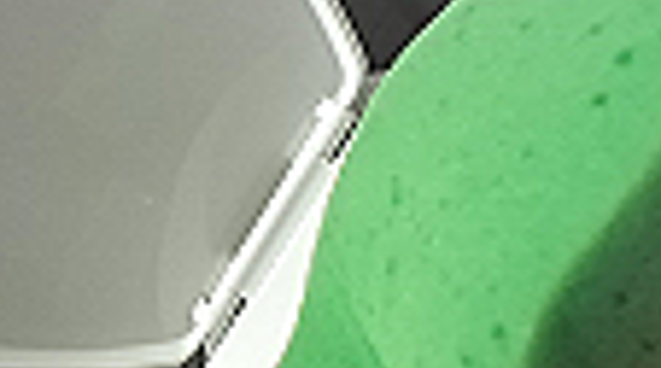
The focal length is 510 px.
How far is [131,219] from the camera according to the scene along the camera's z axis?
38.4cm

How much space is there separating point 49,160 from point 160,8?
12.2 centimetres

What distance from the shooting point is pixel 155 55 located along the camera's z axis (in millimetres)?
348

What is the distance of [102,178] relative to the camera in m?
0.365

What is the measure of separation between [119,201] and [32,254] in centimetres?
6.5

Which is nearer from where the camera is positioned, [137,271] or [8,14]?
[8,14]

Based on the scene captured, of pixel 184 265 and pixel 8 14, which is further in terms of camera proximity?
pixel 184 265

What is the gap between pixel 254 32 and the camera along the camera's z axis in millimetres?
366

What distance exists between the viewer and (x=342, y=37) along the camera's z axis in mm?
386

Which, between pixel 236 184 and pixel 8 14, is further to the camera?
pixel 236 184

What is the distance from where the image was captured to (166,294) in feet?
1.342

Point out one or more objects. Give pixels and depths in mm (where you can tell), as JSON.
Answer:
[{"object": "sponge", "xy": [593, 213]}, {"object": "raised lid", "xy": [78, 137], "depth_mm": 348}]

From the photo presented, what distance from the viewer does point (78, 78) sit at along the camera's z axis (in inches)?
13.21

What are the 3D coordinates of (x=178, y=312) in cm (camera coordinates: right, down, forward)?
(-12.2, 10.4, 41.6)

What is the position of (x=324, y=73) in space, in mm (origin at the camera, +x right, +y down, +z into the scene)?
(-4, -85, 398)

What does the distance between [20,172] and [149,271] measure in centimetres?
11.2

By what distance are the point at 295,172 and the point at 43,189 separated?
0.566ft

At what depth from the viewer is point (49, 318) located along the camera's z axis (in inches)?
14.65
